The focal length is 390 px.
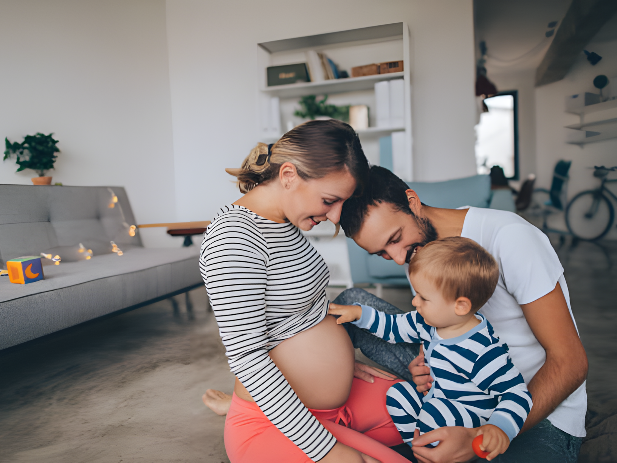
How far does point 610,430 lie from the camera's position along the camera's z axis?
1156mm

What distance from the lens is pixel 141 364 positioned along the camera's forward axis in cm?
183

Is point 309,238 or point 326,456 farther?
point 309,238

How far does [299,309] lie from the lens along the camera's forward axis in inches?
33.8

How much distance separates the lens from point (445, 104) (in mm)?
3391

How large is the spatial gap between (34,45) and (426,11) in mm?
3122

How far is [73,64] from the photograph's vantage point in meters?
3.26

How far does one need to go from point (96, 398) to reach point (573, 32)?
19.7 ft

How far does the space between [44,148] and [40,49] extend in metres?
0.87

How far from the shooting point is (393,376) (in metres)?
1.15

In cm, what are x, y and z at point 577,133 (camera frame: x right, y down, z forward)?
(350, -127, 512)

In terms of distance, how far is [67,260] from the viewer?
2.35 meters

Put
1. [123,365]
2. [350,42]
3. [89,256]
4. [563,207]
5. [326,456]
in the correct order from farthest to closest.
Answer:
[563,207] > [350,42] > [89,256] > [123,365] > [326,456]

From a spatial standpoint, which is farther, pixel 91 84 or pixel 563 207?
pixel 563 207

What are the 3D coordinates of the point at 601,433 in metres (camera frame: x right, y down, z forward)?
(0.85, 0.58, 1.14)

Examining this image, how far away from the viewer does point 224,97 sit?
411cm

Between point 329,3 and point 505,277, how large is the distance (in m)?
3.63

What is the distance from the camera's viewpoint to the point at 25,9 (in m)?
2.88

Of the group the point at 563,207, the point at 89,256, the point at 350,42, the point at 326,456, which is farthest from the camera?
the point at 563,207

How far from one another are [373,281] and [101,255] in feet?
5.77

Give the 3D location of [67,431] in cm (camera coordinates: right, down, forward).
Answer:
(-79, 65, 129)

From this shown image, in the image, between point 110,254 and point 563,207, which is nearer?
point 110,254

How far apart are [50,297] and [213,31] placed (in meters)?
3.44
